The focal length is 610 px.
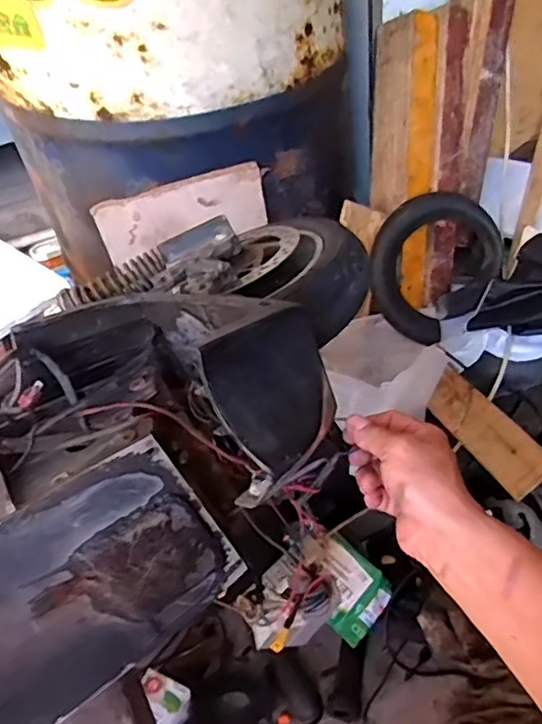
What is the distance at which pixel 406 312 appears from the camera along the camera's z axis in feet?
3.10

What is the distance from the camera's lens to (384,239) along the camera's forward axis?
3.082ft

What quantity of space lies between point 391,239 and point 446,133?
208 millimetres

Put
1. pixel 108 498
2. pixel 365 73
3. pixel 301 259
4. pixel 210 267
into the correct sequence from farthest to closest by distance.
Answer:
pixel 365 73 > pixel 301 259 > pixel 210 267 > pixel 108 498

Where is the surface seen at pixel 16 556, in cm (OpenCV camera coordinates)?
(-14.3, 11.1, 36.6)

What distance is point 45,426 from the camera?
403mm

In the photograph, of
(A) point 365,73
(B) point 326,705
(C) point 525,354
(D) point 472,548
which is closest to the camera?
(D) point 472,548

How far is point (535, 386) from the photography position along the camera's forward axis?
0.94 meters

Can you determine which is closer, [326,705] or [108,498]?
[108,498]

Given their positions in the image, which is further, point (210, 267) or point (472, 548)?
point (210, 267)

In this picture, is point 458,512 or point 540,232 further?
point 540,232

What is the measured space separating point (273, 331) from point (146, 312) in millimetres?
159

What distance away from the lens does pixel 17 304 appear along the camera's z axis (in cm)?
83.6

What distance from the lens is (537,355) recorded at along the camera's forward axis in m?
0.92

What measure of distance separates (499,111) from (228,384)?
0.92m

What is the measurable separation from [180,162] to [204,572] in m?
0.60

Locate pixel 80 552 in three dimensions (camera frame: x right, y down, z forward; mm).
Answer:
(-114, 115, 384)

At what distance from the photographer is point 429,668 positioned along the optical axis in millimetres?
820

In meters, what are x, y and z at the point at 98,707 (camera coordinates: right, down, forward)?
(-0.133, 0.271, 0.498)

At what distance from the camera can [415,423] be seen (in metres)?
0.52

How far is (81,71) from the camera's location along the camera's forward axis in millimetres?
773

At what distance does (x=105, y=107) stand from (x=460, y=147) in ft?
1.79

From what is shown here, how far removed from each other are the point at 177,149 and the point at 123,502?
22.98 inches
